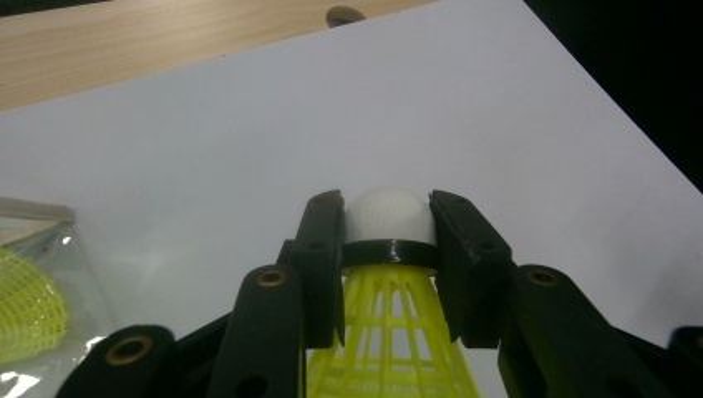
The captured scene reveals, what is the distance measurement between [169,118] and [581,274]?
0.365m

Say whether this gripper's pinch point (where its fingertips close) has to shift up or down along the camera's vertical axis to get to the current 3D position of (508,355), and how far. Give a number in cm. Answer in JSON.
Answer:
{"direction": "down", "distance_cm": 2.4}

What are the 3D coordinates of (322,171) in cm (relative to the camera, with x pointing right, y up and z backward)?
(-2.2, 2.1, -28.2)

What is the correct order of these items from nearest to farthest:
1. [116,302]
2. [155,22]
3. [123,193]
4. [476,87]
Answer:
[116,302] → [123,193] → [155,22] → [476,87]

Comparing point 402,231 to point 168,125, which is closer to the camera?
point 402,231

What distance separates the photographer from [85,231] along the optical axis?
0.712 feet

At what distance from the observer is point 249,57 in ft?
1.001

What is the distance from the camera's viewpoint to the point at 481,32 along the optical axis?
416 mm

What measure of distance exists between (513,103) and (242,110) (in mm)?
279

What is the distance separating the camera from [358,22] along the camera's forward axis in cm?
36.4

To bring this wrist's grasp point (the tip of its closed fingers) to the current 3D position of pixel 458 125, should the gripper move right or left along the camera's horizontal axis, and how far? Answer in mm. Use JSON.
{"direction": "right", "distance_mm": 93}

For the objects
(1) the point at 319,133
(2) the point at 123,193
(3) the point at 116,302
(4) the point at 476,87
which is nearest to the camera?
(3) the point at 116,302

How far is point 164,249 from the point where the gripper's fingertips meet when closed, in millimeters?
174

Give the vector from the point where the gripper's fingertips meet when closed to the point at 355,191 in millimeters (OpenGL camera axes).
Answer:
(-7, 12, -171)

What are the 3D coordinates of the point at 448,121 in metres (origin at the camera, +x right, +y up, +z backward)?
(0.094, 0.073, -0.344)

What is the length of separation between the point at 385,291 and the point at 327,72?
27.9cm

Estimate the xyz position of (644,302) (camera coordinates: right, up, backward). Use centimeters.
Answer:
(26.7, -9.5, -32.4)

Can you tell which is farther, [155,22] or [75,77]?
[155,22]

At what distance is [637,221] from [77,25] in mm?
551

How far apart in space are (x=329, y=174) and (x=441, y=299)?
20.4cm

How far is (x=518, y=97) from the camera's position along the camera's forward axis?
389 mm

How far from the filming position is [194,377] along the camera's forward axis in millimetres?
61

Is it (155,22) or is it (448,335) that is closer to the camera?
(448,335)

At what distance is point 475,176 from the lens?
0.327 m

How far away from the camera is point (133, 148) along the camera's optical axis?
246mm

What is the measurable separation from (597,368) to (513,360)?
0.069ft

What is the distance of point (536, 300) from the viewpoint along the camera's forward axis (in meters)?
0.063
